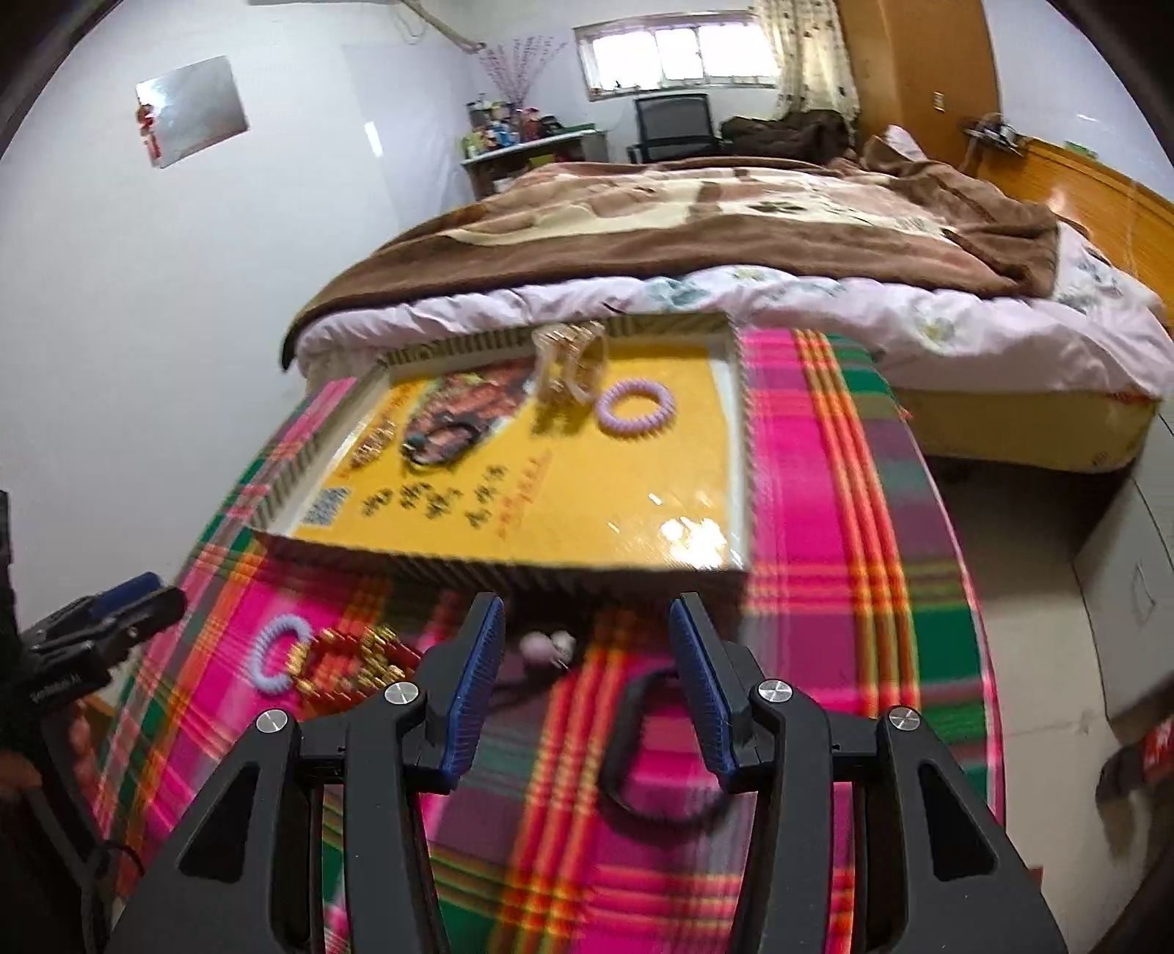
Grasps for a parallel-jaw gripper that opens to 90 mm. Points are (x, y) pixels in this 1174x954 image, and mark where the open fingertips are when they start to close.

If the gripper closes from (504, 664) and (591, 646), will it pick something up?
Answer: Yes

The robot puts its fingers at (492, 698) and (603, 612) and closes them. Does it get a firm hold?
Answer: No

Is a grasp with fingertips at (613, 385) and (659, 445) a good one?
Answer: No

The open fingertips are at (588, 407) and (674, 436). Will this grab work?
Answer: No

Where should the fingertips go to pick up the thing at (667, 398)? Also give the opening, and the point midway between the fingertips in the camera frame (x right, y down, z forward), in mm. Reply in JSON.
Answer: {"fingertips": [[621, 458], [658, 375]], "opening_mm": 90, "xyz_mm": [38, -53, 294]}

